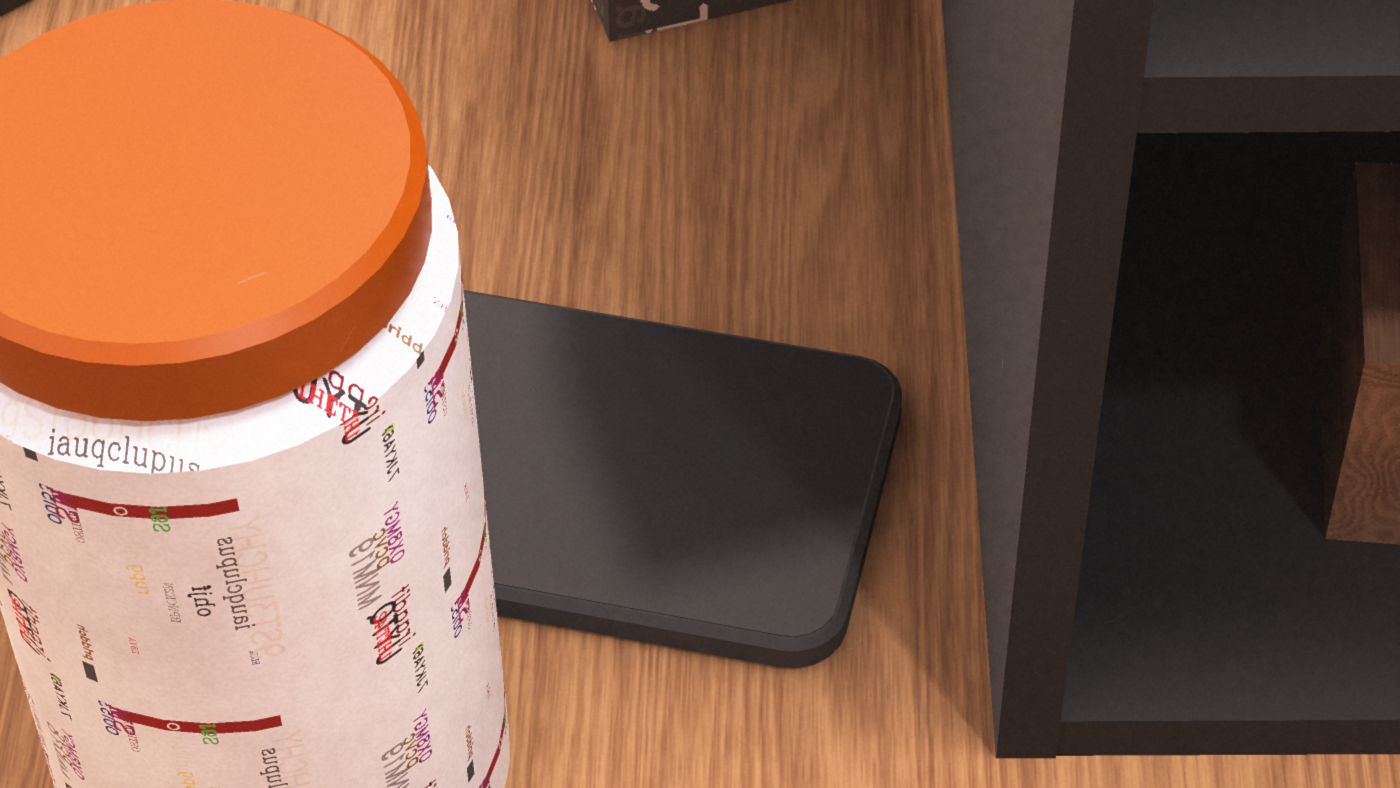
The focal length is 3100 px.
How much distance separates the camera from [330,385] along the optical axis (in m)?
0.415

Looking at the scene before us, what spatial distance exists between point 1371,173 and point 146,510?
0.775 ft

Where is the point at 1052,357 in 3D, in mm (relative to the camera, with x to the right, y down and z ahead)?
(52, -5, 454)

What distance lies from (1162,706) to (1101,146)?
0.138 meters

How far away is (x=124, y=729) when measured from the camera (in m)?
0.459

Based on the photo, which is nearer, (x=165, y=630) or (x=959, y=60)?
(x=165, y=630)

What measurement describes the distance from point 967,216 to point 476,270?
97 millimetres

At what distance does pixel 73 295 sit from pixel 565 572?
163mm

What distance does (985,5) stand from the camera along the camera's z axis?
544 millimetres

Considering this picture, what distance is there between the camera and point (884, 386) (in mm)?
577

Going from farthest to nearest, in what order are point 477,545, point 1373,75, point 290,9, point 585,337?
point 290,9
point 585,337
point 477,545
point 1373,75

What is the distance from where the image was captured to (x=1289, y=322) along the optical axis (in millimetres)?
584

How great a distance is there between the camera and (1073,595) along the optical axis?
497mm

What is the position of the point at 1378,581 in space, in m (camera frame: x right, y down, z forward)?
(0.119, 0.033, 0.543)

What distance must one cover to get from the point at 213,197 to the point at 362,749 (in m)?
0.097

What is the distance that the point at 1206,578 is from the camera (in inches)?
21.43

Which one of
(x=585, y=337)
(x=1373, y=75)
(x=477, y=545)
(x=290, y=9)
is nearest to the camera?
(x=1373, y=75)

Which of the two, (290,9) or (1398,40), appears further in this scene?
(290,9)

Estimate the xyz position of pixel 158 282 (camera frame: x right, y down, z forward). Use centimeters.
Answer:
(-7.1, -1.5, 40.5)

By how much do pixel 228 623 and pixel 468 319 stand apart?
16.3cm

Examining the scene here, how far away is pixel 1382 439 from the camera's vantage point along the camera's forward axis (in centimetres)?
52.8

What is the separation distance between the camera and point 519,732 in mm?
537
